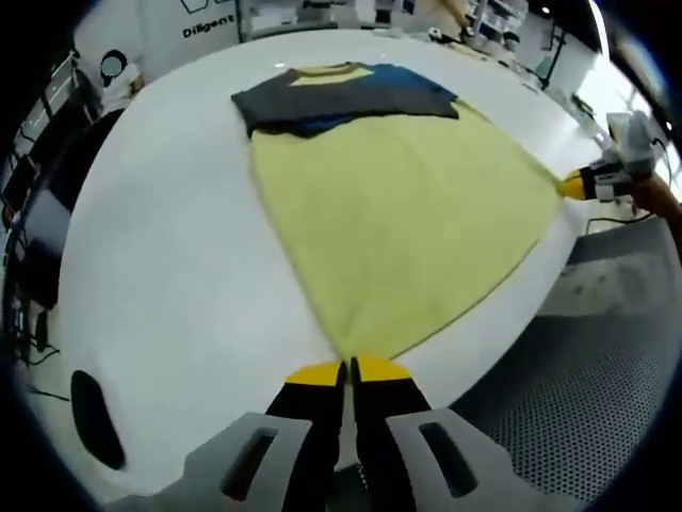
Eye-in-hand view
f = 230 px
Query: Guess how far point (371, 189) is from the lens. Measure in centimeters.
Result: 17.8 cm.
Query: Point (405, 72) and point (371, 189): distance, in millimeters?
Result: Somewhere around 355 mm.
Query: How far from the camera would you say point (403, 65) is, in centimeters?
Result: That's 36.6 cm.
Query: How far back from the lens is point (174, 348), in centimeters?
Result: About 11.4 cm from the camera.
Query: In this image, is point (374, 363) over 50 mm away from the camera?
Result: Yes.
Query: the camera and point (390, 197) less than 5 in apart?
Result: No.
